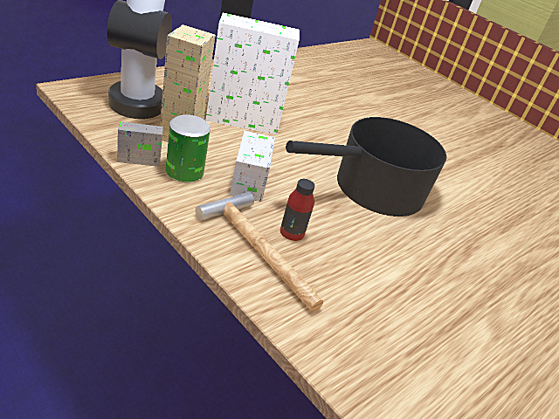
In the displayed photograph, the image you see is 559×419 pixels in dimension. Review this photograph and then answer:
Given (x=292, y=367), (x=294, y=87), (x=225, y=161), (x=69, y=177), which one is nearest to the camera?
(x=292, y=367)

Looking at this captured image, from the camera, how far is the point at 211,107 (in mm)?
1194

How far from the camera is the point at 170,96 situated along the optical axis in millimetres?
1049

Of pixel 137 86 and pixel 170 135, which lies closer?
pixel 170 135

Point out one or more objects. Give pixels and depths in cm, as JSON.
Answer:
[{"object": "box", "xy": [186, 74], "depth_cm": 101.3}]

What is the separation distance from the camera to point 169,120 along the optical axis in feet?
3.550

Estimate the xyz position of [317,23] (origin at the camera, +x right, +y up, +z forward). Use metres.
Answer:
(0.289, 1.419, 4.055)

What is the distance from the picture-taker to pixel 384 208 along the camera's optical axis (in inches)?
41.69

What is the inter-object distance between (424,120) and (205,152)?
722 mm

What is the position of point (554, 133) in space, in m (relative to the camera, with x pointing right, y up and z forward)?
(0.794, 0.219, 1.541)

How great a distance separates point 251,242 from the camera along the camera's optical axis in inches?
35.48

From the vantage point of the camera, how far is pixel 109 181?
6.761 ft

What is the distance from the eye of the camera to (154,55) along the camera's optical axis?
1088 mm

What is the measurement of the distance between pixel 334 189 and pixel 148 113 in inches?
17.19

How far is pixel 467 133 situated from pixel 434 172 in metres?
0.494

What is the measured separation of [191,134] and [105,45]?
7.651 feet

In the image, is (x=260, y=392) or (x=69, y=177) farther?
(x=69, y=177)

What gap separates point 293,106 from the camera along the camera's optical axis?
1364 millimetres
